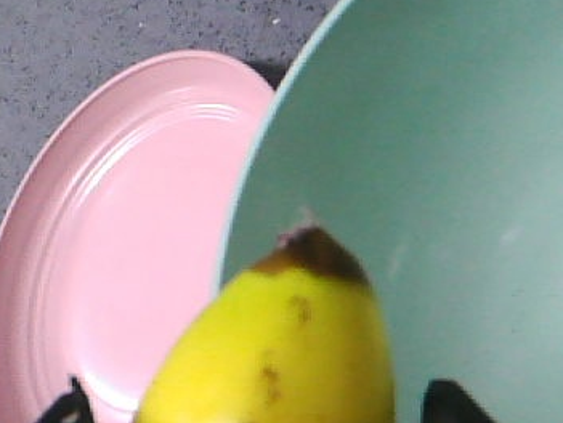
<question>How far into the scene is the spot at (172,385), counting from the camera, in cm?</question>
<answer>10.2 centimetres</answer>
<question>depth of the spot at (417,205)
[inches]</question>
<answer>9.1 inches</answer>
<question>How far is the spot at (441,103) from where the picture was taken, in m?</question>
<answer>0.222 metres</answer>
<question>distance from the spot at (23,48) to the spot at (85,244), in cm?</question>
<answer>18.7 centimetres</answer>
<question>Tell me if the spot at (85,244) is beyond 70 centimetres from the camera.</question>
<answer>nope</answer>
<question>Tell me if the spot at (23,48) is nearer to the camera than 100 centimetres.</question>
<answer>yep</answer>
